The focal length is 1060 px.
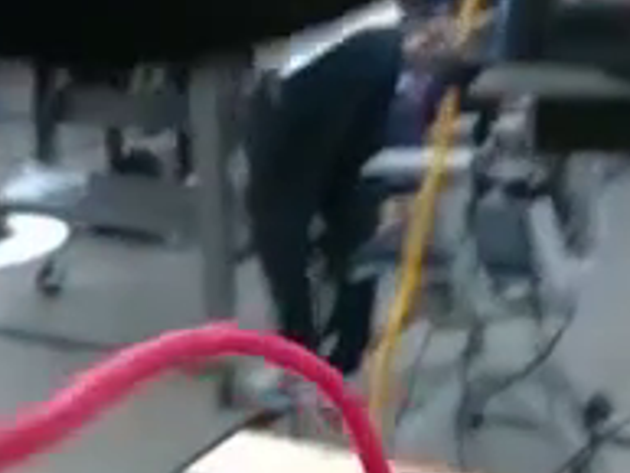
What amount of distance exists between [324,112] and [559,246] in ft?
1.89

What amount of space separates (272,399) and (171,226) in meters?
0.69

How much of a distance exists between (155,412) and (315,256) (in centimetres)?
56.8

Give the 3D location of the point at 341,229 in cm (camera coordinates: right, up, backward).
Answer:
(5.9, 1.0, -241.9)

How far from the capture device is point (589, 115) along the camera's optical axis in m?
0.80

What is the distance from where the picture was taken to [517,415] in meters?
2.50

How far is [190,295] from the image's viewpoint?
3548 millimetres

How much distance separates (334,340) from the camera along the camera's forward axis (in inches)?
99.25

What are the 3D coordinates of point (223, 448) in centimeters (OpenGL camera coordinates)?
(-6.3, -14.6, -71.4)

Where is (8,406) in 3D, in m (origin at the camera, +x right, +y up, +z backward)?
(-0.777, -0.432, -2.639)

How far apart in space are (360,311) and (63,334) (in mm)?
1121

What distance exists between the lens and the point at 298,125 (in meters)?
2.35

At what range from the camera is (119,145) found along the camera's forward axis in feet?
12.14

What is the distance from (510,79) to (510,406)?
71.61 inches

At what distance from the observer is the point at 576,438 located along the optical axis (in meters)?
2.38

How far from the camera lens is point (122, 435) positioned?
2469mm

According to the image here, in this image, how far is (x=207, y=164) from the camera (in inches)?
105.08
